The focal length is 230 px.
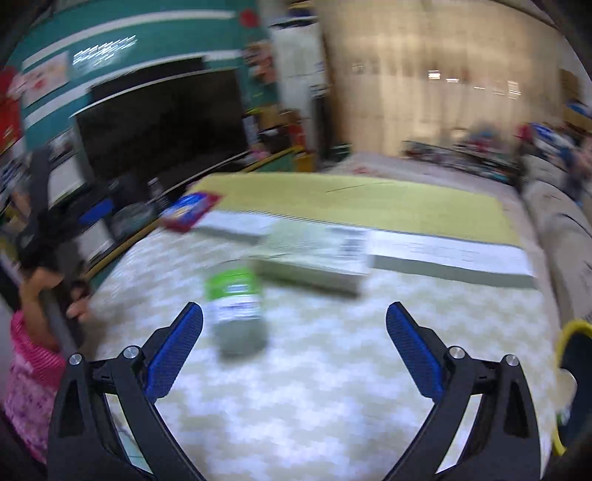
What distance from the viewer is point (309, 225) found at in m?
0.273

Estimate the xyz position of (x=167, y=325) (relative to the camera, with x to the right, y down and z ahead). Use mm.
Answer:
(-144, 94, 218)

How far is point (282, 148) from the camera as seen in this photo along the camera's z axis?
2079 millimetres

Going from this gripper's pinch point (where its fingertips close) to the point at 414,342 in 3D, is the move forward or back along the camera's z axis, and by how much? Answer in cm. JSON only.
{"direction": "back", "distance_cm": 5.5}

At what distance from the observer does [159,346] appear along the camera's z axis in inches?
2.73

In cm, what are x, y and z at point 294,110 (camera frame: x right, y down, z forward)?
(0.9, -140.1, 212.1)

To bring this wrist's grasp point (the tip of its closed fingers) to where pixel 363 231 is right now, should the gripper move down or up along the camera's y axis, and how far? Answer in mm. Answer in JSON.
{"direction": "up", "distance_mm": 50}

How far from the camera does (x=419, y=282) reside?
0.699 feet

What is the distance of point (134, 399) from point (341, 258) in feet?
0.676

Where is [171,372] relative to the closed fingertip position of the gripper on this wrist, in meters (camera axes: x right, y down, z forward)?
(-0.049, 0.014, -0.061)

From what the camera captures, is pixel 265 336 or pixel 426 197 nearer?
pixel 265 336

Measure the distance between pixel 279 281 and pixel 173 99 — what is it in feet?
5.849

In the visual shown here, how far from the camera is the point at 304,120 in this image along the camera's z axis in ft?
7.422

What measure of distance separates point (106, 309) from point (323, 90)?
2478mm

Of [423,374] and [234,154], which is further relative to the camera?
[234,154]

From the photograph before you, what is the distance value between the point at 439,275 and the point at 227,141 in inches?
79.89

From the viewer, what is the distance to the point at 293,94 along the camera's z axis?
2153 millimetres

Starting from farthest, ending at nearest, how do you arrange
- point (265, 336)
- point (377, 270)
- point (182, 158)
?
point (182, 158), point (377, 270), point (265, 336)

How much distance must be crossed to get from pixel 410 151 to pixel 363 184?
2309mm

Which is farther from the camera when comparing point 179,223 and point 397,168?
point 397,168

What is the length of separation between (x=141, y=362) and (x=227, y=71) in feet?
7.224

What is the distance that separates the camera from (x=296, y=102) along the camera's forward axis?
7.237 ft

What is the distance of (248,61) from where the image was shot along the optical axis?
5.897 ft

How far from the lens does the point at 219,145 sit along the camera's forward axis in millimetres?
1793

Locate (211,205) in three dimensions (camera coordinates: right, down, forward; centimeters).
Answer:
(-16.6, -7.5, 43.3)

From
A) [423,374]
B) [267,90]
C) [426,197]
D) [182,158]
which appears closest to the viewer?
[423,374]

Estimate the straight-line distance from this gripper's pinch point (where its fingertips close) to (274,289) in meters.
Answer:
0.115
